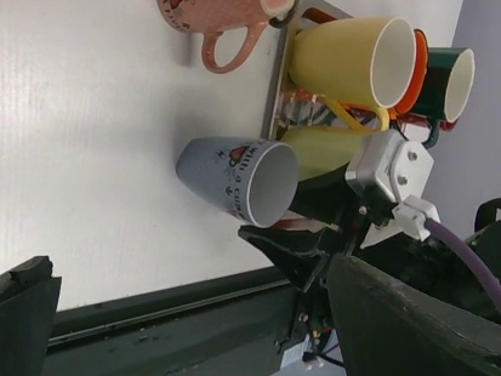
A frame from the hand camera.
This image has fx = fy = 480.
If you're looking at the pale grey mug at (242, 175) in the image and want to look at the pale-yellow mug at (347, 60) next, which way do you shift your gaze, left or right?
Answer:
Right
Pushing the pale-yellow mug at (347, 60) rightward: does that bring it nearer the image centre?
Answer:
No
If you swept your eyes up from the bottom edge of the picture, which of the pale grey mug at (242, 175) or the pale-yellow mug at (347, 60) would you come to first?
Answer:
The pale grey mug
